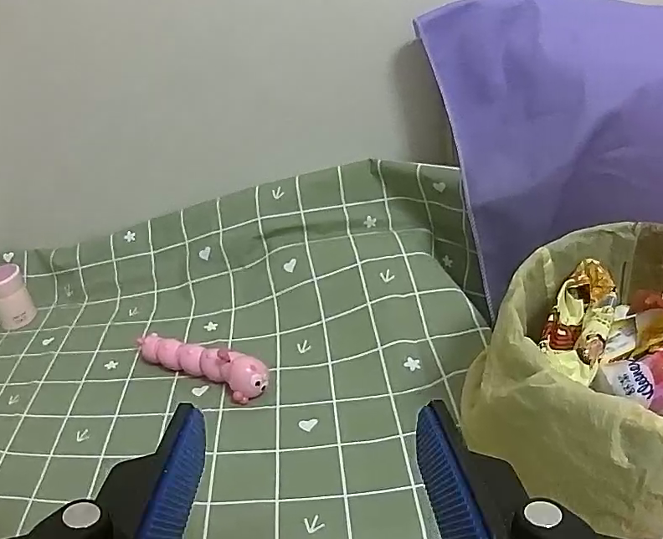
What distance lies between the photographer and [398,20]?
20.16 inches

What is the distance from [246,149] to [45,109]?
248mm

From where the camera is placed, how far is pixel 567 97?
44.6cm

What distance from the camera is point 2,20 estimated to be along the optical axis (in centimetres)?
45.8

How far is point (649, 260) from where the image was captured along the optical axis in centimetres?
36.2

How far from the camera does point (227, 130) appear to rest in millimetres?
556

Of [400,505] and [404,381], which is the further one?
[404,381]

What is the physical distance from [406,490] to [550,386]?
0.428 feet

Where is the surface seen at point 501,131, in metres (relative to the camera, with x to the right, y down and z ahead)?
(0.168, -0.136, 0.479)

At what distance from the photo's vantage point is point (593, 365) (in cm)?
28.1

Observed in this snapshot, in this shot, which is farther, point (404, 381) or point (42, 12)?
point (42, 12)

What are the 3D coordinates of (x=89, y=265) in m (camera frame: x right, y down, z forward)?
(-0.293, -0.006, 0.580)

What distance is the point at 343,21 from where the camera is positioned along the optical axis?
0.509 meters

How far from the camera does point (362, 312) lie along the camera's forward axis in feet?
1.566

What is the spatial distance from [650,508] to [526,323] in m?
0.155

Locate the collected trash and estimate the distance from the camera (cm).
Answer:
(661,351), 26.6 cm

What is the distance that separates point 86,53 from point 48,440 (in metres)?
0.409

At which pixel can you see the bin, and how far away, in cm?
(636, 460), 20.8 cm

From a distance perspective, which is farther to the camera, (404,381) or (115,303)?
(115,303)
